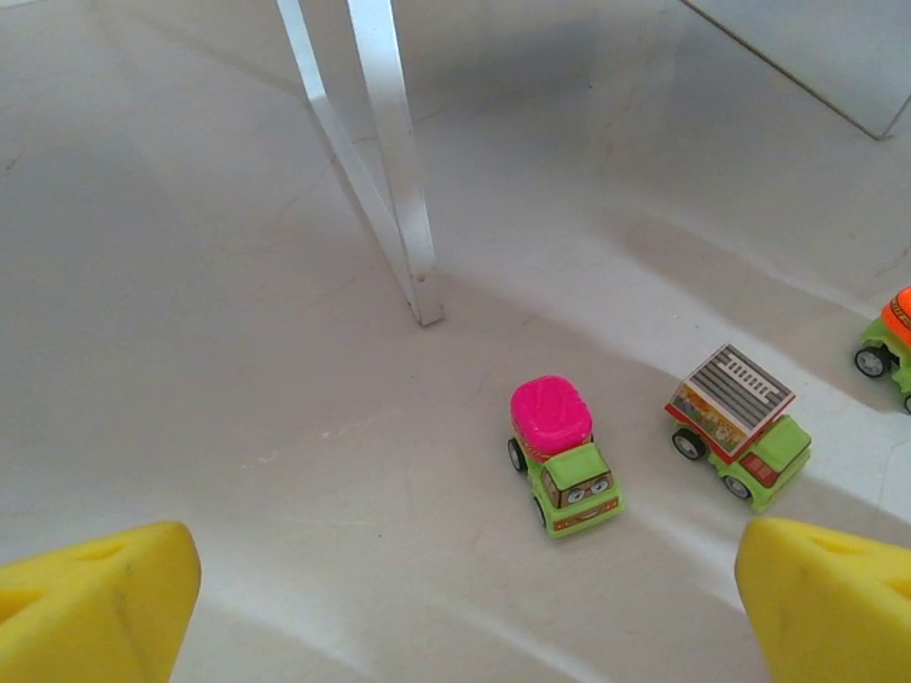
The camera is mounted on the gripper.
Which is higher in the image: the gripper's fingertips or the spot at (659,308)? The spot at (659,308) is higher in the image.
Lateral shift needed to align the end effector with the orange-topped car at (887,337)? It comes to 17.0 cm right.
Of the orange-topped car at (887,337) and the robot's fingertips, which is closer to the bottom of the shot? The robot's fingertips are closer to the bottom edge than the orange-topped car at (887,337).
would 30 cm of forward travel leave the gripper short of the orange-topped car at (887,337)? No
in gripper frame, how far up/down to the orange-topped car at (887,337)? The gripper should go 2.3 cm down.
